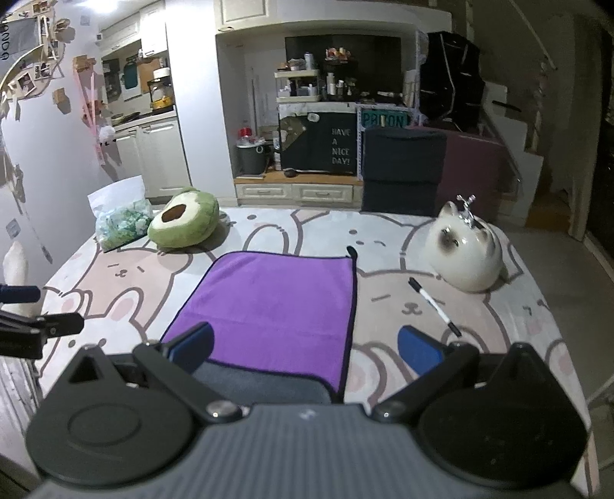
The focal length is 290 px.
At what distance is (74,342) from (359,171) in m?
2.12

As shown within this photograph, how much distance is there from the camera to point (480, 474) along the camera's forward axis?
0.105 feet

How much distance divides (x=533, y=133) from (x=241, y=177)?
2.46m

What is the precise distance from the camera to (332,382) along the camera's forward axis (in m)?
0.35

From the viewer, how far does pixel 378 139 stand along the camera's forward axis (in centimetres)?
110.8

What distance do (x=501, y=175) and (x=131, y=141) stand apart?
3.25 m

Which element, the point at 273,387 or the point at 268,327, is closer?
the point at 273,387

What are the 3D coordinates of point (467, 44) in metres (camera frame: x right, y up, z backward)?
(1.065, 1.435, -1.245)

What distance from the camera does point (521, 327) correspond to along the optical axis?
382 mm

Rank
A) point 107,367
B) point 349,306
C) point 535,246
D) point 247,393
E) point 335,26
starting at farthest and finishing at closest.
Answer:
1. point 535,246
2. point 335,26
3. point 349,306
4. point 247,393
5. point 107,367

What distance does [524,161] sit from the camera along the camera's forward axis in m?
1.67

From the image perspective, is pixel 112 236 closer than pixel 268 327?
No

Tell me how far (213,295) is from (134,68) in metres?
3.12

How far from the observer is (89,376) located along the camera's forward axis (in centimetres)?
6.7

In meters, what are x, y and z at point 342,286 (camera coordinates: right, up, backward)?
(0.061, -0.045, -0.493)

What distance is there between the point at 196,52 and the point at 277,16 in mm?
673

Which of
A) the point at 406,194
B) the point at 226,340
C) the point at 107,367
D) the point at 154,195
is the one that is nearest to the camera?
the point at 107,367

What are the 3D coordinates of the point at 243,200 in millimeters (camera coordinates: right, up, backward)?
(-549, 525, -2385)

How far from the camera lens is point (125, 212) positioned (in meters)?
0.64

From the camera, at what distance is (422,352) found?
0.351ft

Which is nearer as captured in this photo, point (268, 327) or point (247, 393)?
point (247, 393)

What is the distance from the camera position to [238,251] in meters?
0.59

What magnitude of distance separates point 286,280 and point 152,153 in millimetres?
2433
